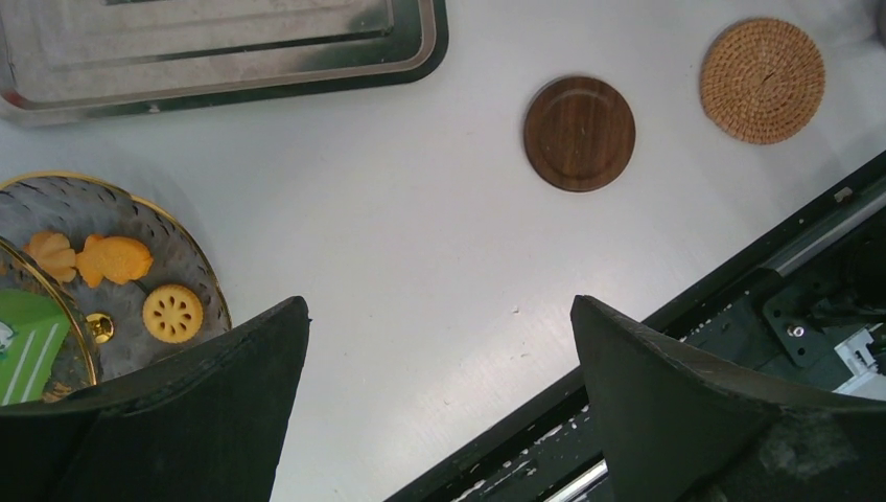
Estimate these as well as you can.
<question>Would the dark coaster at 580,133 take up more room on the table than the cookie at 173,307?</question>
<answer>yes</answer>
<question>If depth keying removed only the more distant of the green cake and the cookie, would the cookie stay in the picture?</question>
<answer>no</answer>
<question>If the camera turned away from the cookie by mistake, from which edge of the view would the cookie leave, left or right?</question>
<answer>left</answer>
<question>Scanned at equal distance, which of the cookie or the dark coaster at 580,133 would fill fewer pixels of a time-of-flight sensor's image?</question>
<answer>the cookie</answer>
<question>Does the cookie come before or after the image centre in a left-to-right scan?</question>
<answer>before</answer>
